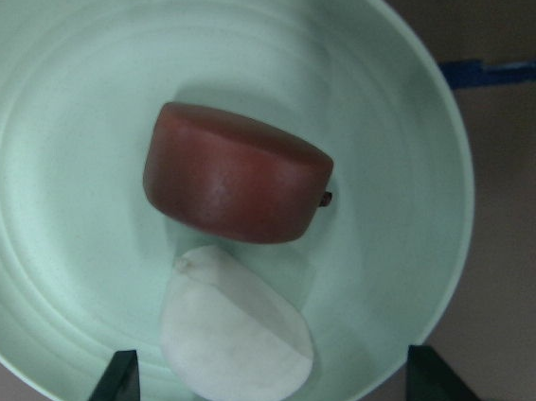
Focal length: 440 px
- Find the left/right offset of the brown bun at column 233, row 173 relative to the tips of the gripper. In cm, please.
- I'd say 1.3 cm left.
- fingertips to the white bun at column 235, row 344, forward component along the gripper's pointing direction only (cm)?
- The white bun at column 235, row 344 is 0.5 cm ahead.
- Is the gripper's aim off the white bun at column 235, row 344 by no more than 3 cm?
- Yes.
